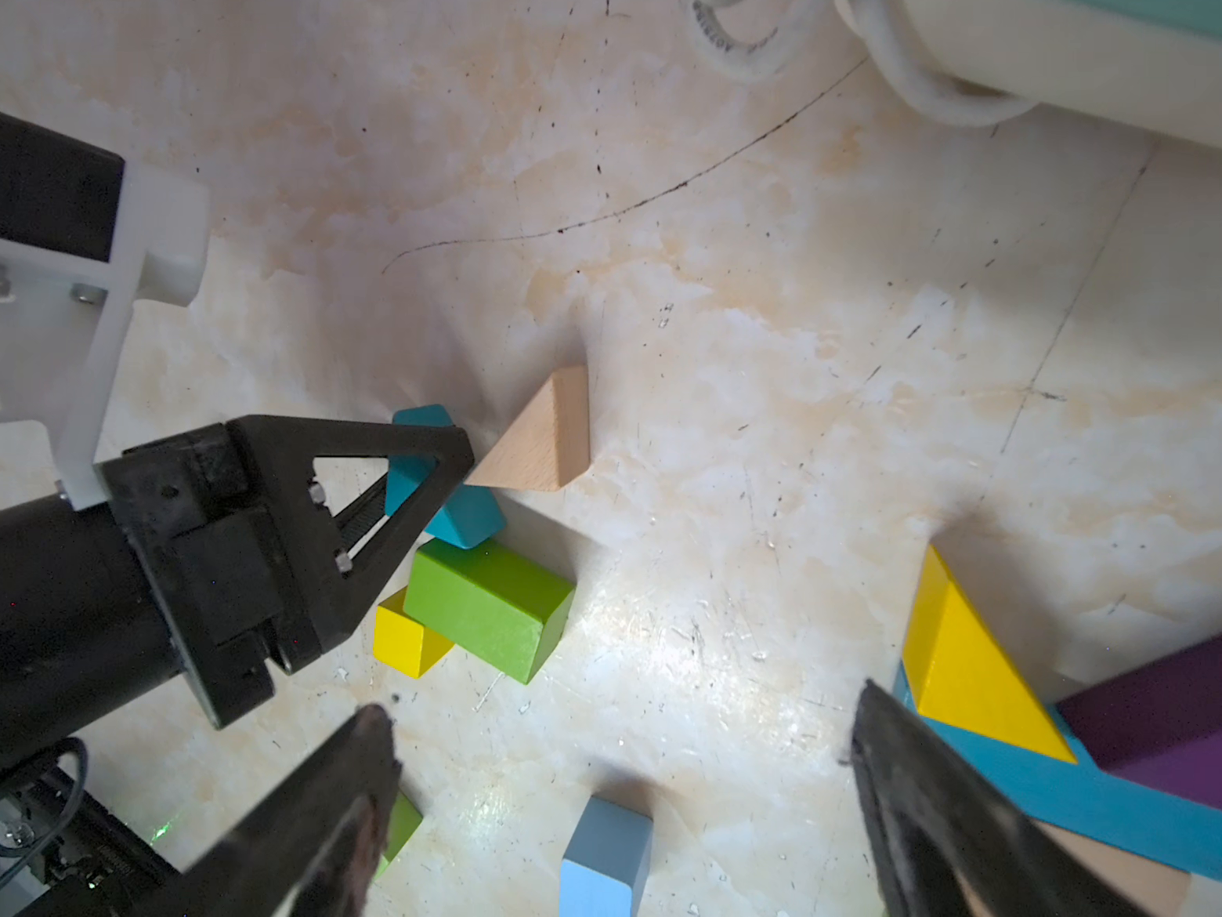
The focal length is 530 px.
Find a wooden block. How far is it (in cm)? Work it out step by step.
Position in the image: (540, 454)
Edge pixels: (517, 417), (584, 471)
Apparent size = sqrt((584 - 517)^2 + (471 - 417)^2) = 86 px
Real size: about 3.2 cm
Distance from the camera = focal length * real size / apparent size = 530 * 3.2 / 86 = 19.7 cm
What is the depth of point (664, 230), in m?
0.190
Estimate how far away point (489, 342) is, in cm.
22.0
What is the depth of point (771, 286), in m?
0.182
